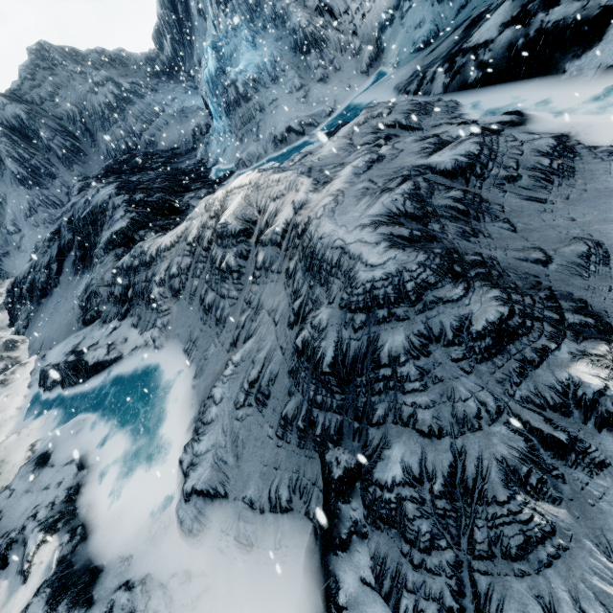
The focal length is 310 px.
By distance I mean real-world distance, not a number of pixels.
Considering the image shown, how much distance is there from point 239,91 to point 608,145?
13.4 metres

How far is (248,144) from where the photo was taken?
45.4 feet

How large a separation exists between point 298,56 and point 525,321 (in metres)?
15.2

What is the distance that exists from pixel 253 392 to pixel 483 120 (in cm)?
637

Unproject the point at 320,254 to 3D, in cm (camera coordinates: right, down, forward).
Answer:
(16, -62, 364)

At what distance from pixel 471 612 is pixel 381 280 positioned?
2.49 meters

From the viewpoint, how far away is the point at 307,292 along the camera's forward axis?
3.81 metres

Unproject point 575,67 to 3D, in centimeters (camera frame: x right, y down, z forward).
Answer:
(491, -437, 561)

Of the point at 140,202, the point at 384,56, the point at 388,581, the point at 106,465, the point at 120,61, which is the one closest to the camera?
the point at 388,581

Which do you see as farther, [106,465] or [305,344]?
[106,465]

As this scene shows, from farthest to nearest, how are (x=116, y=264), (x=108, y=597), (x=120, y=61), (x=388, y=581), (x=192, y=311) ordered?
(x=120, y=61), (x=116, y=264), (x=192, y=311), (x=108, y=597), (x=388, y=581)

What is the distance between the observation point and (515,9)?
22.0 ft

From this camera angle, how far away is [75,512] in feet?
16.3

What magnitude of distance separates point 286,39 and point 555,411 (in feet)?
54.3

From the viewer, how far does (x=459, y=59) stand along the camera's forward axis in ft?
24.9

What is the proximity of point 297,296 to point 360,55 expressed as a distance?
44.3 ft

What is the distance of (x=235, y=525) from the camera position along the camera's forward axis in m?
3.54

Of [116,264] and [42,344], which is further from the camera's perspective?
[42,344]

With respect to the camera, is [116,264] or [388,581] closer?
[388,581]

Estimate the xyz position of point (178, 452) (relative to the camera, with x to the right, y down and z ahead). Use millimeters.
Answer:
(-2037, 2327, 4883)

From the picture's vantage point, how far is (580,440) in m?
2.12

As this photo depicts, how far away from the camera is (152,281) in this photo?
8.28 meters

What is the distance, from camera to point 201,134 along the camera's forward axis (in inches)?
880
